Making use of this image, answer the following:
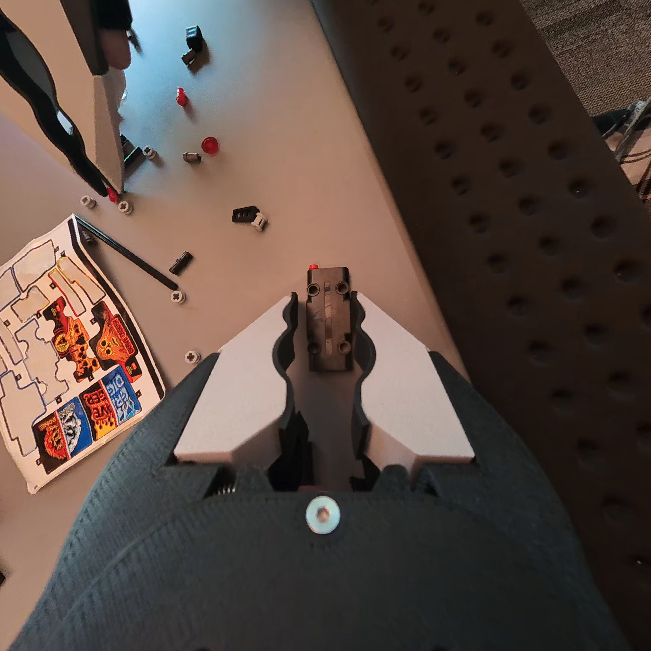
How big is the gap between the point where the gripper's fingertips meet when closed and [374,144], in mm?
96

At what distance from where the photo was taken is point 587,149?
0.427 feet

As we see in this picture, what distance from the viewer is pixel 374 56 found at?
0.15 m

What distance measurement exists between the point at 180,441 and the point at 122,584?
0.03 m

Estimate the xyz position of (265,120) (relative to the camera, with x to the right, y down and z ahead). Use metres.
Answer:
(-0.039, -0.134, 0.179)

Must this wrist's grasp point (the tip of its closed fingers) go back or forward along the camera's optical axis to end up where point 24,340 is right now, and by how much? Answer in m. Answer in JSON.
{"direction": "forward", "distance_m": 0.026}

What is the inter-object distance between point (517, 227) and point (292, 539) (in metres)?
0.15

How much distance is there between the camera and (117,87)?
6.42 inches

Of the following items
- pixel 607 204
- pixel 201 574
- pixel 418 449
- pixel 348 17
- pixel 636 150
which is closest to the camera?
pixel 201 574

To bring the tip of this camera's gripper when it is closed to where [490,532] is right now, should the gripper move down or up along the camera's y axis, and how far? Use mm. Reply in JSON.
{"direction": "down", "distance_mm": 51}

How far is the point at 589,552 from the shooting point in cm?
10.9

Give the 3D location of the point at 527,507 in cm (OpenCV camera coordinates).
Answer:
(4.0, 3.6, 5.4)

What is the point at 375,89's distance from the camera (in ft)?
0.50

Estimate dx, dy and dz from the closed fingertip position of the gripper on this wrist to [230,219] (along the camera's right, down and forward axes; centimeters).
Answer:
(-6.0, -5.1, 2.0)

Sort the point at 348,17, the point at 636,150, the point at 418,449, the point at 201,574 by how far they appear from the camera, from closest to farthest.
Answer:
the point at 201,574 → the point at 418,449 → the point at 348,17 → the point at 636,150

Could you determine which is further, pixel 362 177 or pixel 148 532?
pixel 362 177

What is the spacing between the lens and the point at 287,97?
17.9 centimetres

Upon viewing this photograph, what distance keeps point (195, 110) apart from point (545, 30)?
1.40 metres

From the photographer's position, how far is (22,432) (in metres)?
0.17

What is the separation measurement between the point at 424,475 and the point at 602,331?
0.384 feet

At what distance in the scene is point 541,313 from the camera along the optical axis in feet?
0.40

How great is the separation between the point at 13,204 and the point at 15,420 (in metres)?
0.15

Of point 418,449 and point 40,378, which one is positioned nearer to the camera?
point 418,449

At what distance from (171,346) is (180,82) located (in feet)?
0.61

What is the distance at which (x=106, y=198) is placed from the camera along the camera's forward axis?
18.6 cm

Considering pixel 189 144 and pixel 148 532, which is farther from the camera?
pixel 189 144

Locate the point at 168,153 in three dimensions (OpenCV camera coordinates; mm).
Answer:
(-107, -117, 185)
